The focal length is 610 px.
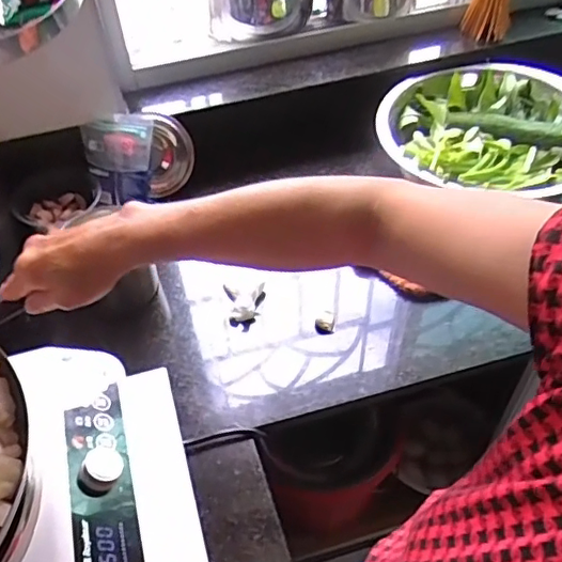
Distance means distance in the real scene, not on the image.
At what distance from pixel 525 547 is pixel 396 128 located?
0.848 m

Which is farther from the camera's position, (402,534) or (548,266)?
(402,534)

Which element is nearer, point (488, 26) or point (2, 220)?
point (2, 220)

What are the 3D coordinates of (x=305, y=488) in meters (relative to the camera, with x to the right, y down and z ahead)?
(0.044, 0.382, 1.088)

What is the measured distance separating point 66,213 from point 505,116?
0.756 m

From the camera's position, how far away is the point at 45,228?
0.918 meters

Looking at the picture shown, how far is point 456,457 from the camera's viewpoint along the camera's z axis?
1333 millimetres

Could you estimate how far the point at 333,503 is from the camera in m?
1.135

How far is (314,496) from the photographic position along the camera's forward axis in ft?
3.597

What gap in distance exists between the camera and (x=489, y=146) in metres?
0.965

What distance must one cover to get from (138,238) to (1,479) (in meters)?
0.232

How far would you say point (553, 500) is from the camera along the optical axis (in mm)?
297

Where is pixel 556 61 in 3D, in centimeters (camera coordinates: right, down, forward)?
(48.7, -38.7, 111.7)

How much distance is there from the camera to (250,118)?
1112 mm

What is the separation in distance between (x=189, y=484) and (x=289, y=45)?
31.24 inches

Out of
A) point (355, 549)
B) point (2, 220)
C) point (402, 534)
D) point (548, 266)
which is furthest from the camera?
point (355, 549)

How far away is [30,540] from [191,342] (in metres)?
0.336

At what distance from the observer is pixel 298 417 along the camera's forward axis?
737 millimetres

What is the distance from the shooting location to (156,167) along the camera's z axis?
3.322ft

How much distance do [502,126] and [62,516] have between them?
908 millimetres

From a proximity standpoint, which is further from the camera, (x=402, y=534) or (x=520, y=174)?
(x=520, y=174)

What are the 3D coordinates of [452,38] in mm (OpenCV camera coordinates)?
(307, -432, 1128)

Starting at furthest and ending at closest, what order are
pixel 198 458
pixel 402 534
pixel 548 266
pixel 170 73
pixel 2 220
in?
pixel 170 73 > pixel 2 220 > pixel 198 458 > pixel 402 534 > pixel 548 266
